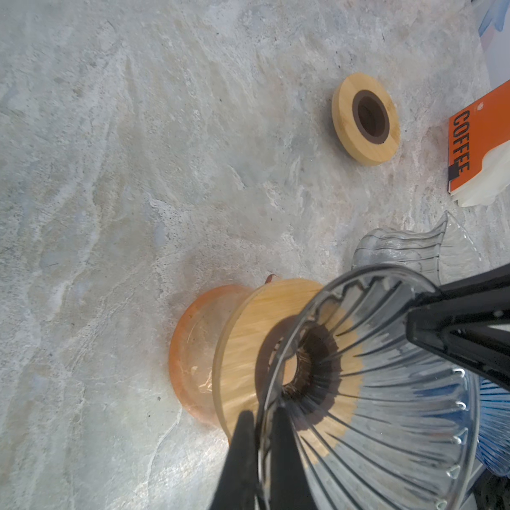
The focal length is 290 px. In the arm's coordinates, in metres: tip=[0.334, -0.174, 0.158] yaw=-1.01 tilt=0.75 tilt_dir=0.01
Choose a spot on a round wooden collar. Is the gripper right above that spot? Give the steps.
Round wooden collar: at (246, 349)
Spot straight below the gripper: (209, 386)
Error right in the picture ≈ 0.019 m
Error up in the picture ≈ 0.015 m
Picture right, in the arm's axes = (cos(yaw), sin(yaw)) = (cos(-1.01), sin(-1.01)) = (0.532, -0.847)
Picture up, in the arm's axes = (-sin(yaw), cos(yaw)) = (0.847, 0.532)
Move = error right · picture right + error up · picture up = 0.019 · (0.532, -0.847) + 0.015 · (0.847, 0.532) = (0.023, -0.008) m
New position = tip + move = (0.334, -0.174) + (0.023, -0.008) = (0.357, -0.182) m
Distance to move = √(0.023² + (-0.008)²) = 0.024 m
Lined up (within 0.02 m)? 0.024 ≥ 0.02, so no
